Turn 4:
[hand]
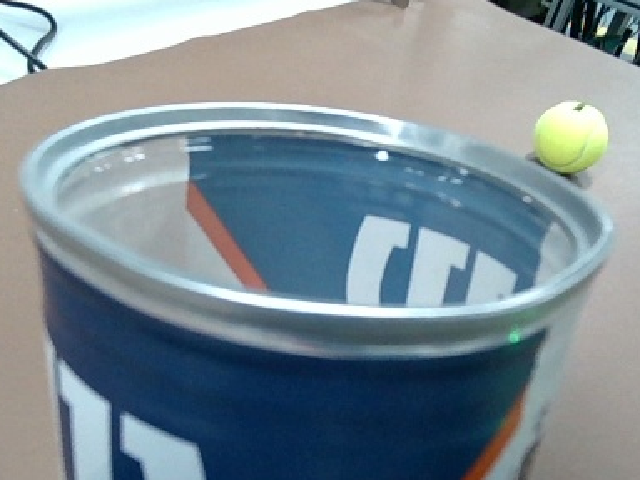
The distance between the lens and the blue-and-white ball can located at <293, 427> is 80 millimetres.
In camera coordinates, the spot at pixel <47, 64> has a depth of 631 millimetres.
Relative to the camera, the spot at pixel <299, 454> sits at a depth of 81 millimetres.
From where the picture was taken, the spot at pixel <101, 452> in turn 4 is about 92 millimetres away.
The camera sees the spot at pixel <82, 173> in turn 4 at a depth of 129 millimetres.
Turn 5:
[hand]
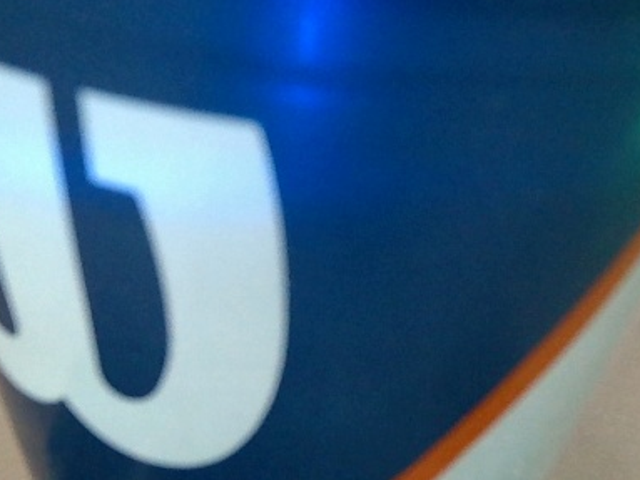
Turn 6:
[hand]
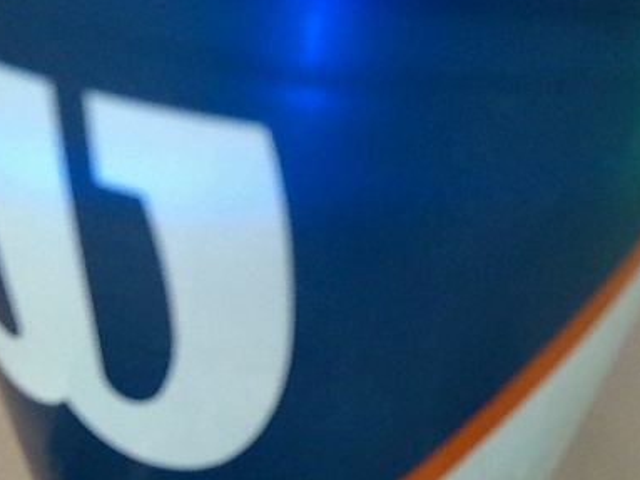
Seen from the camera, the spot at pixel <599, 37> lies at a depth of 63 millimetres.
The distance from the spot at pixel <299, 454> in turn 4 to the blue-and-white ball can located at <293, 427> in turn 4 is 4 millimetres.
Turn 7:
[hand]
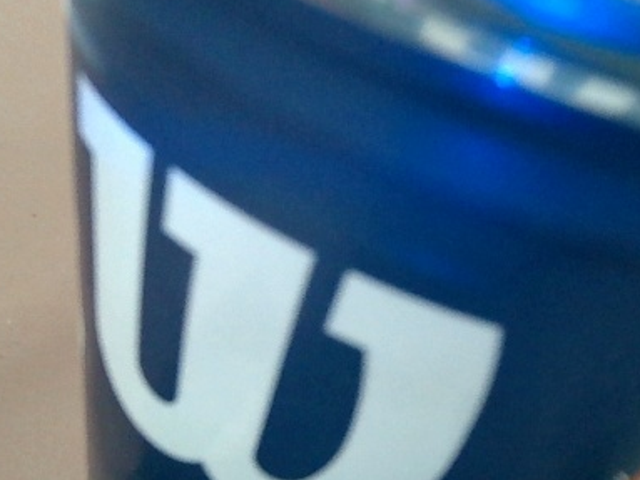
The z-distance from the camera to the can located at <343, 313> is 86 millimetres.
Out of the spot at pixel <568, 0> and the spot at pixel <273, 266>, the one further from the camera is the spot at pixel <568, 0>.
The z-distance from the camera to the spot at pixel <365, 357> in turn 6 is 63 millimetres.
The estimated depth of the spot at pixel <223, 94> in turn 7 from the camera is 95 millimetres.
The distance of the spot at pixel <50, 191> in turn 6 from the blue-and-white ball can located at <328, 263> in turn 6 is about 28 millimetres.
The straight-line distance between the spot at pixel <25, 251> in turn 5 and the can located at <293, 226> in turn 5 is 27 millimetres.
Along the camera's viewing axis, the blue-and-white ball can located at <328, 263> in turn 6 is 60 millimetres out.
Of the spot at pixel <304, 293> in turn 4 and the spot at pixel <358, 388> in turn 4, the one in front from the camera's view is the spot at pixel <358, 388> in turn 4.
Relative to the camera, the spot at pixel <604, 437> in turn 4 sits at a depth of 374 millimetres.
